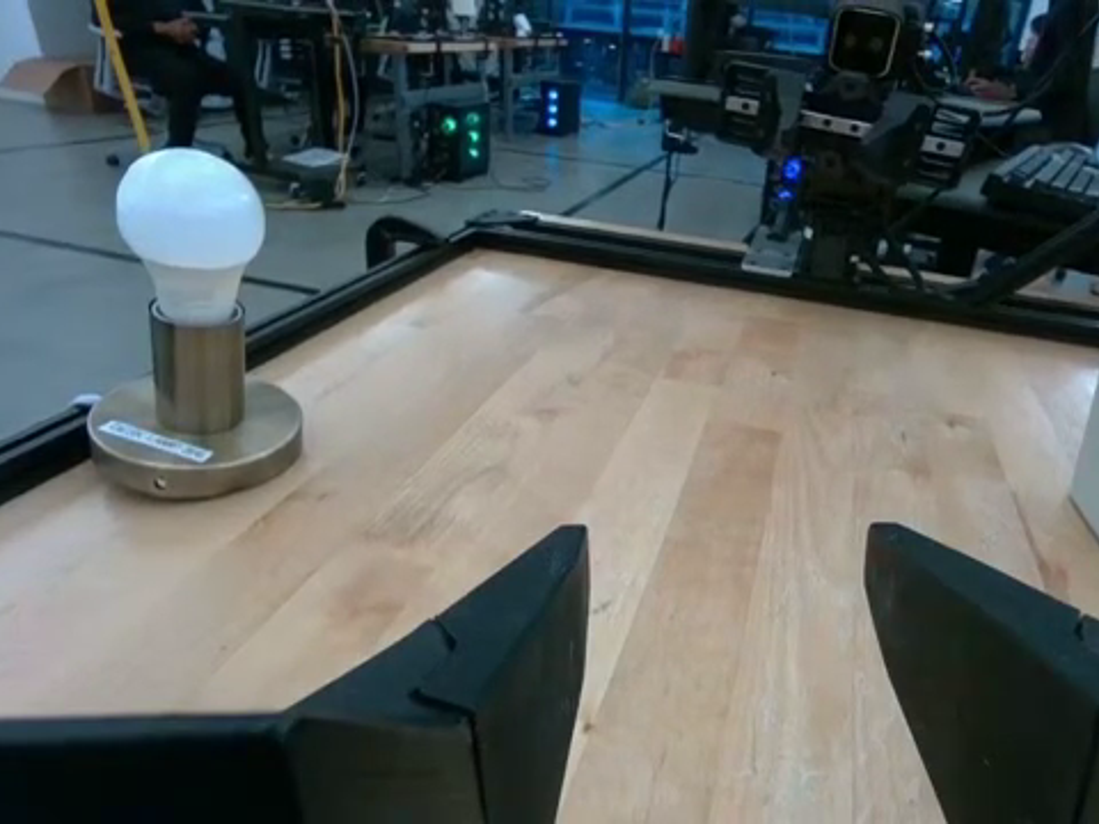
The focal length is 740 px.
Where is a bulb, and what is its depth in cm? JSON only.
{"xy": [188, 207], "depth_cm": 32.1}
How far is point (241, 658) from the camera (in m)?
0.28
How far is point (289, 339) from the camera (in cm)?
53.1
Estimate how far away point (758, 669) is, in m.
0.30
